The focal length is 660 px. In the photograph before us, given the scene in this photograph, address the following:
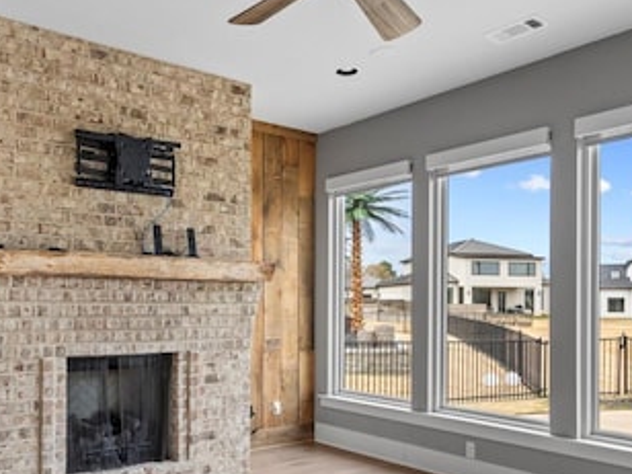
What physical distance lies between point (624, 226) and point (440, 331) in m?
1.61

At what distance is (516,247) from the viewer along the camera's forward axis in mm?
4853

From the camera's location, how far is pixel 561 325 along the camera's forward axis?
4385mm

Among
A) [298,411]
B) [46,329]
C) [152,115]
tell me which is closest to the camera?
[46,329]

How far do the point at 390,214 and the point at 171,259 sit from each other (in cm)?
228

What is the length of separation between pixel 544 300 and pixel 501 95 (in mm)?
1468

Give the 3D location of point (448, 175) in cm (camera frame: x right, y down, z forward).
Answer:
(102, -46, 529)

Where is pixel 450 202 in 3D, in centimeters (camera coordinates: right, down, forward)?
(104, -26, 533)

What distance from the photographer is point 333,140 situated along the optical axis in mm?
6288

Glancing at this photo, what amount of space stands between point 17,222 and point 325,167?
3.15m

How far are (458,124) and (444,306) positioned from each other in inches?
55.4

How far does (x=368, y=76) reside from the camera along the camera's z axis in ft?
16.1

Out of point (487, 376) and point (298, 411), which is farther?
point (298, 411)

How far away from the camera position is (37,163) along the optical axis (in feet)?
13.1

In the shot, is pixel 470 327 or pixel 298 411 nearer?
pixel 470 327

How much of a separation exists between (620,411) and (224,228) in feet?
9.53

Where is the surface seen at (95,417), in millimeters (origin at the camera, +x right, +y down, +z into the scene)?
(-1471, 1203, 4199)

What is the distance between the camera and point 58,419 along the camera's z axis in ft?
12.6

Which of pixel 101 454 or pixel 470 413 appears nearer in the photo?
pixel 101 454

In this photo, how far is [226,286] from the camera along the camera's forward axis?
4.80 meters

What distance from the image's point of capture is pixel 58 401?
3.84 m

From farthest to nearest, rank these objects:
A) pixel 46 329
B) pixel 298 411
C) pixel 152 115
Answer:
pixel 298 411, pixel 152 115, pixel 46 329

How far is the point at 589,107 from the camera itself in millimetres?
4331
